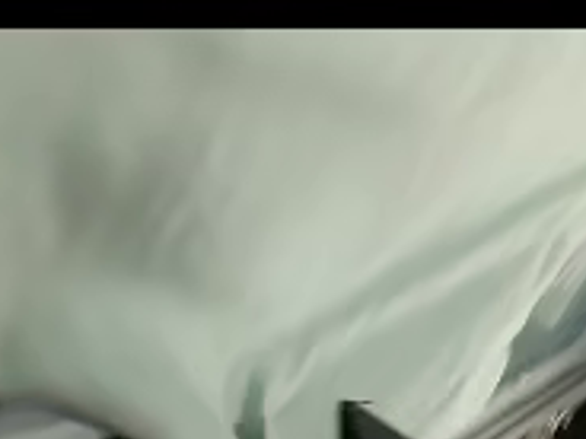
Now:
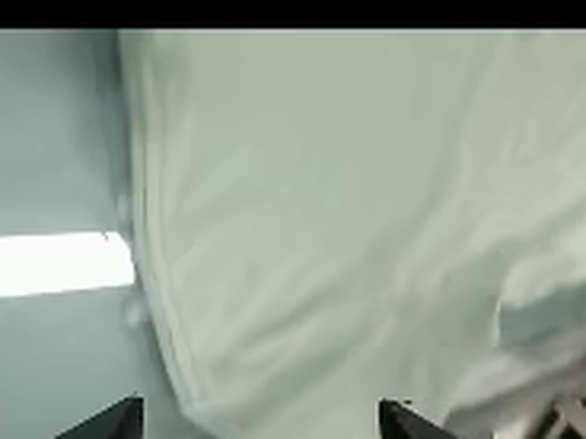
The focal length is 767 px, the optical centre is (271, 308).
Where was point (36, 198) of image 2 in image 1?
out of view
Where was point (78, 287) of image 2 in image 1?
out of view
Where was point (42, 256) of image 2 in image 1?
out of view
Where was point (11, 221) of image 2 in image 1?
out of view
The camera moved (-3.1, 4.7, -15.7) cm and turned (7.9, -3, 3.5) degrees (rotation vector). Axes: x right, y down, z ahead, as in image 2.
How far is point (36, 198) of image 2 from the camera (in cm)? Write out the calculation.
Same point in image 1: out of view, so can't triangulate
Depth by eye ≈ 21.7 cm
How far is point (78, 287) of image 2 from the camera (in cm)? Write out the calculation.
Same point in image 1: out of view, so can't triangulate
Depth by eye ≈ 24.4 cm
